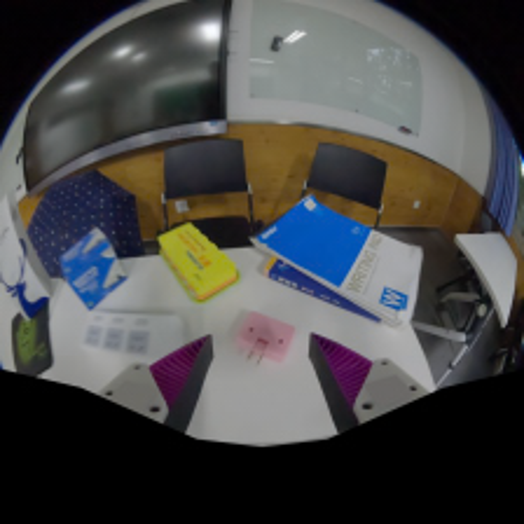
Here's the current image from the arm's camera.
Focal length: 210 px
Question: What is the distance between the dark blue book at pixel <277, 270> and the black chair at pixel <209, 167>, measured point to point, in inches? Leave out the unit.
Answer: 32.9

